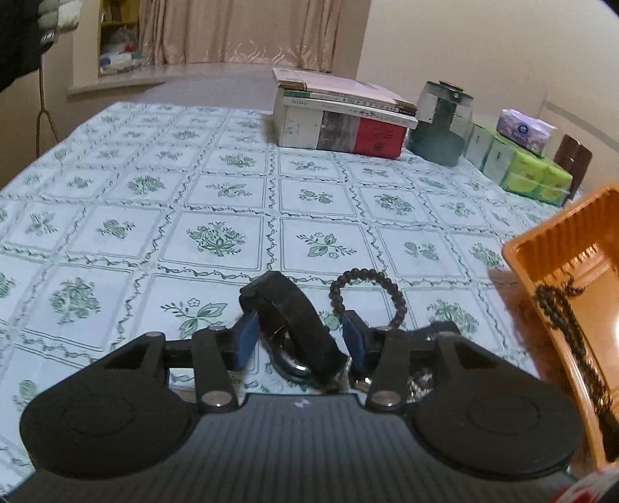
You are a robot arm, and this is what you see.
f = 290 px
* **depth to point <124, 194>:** 27 centimeters.
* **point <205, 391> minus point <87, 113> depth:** -99 centimeters.
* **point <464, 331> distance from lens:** 20 centimeters.
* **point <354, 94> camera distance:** 39 centimeters.
